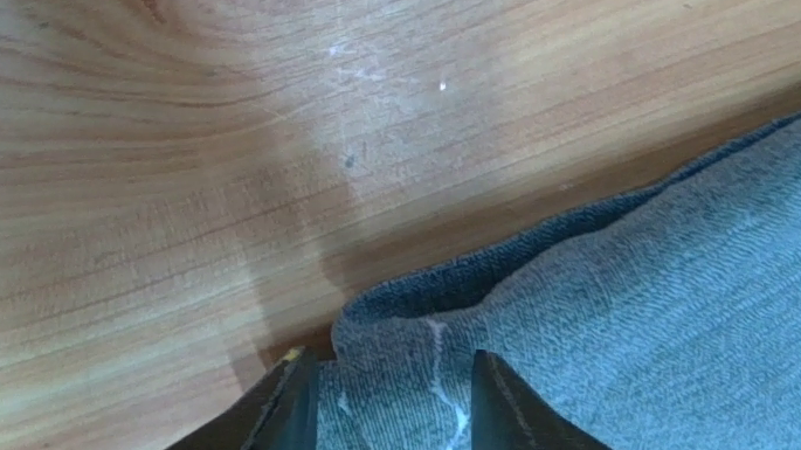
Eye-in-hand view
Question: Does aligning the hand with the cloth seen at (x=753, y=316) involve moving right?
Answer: yes

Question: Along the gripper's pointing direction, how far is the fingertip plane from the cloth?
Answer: To be level with the cloth, the gripper must still advance 5.6 cm.

